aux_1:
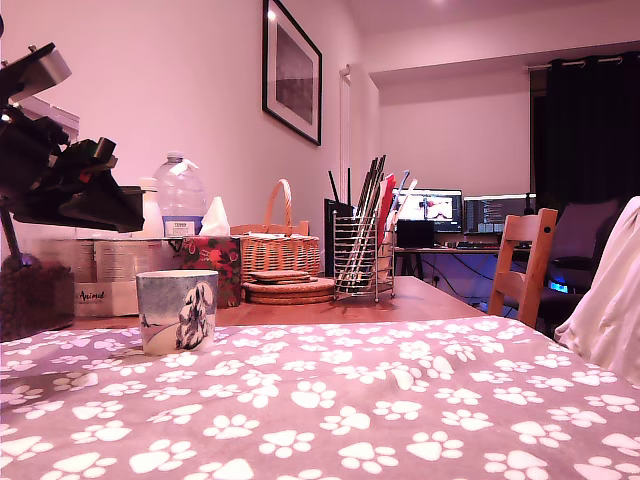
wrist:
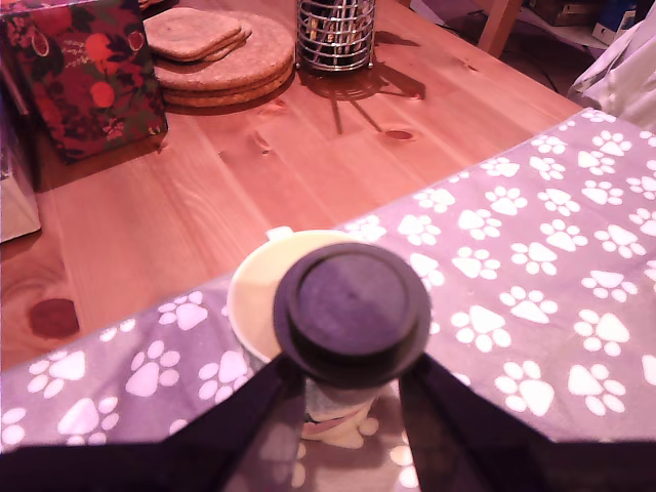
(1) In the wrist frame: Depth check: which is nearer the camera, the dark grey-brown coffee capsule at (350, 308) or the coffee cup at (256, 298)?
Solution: the dark grey-brown coffee capsule
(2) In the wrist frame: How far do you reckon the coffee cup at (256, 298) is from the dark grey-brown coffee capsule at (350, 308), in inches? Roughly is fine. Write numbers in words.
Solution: five inches
